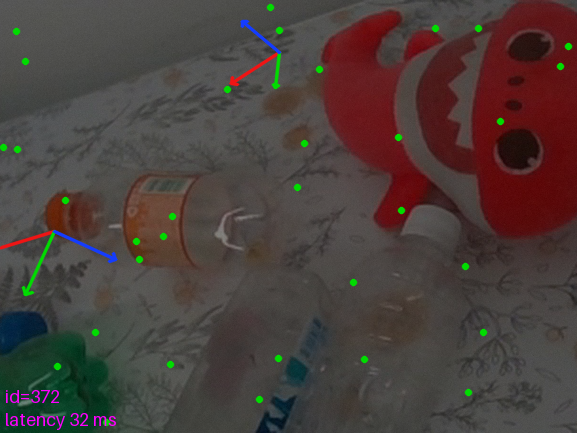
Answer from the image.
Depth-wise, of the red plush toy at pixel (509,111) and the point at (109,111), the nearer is the red plush toy at pixel (509,111).
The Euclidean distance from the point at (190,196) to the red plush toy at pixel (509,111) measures 19 cm.
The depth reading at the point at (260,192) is 45 cm.
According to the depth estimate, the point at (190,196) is 44 cm from the camera.
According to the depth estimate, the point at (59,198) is 50 cm from the camera.
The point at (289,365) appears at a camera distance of 37 cm.
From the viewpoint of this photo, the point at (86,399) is 42 cm away.
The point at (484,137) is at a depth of 37 cm.
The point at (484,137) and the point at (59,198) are 28 cm apart.
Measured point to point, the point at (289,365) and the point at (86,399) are 13 cm apart.
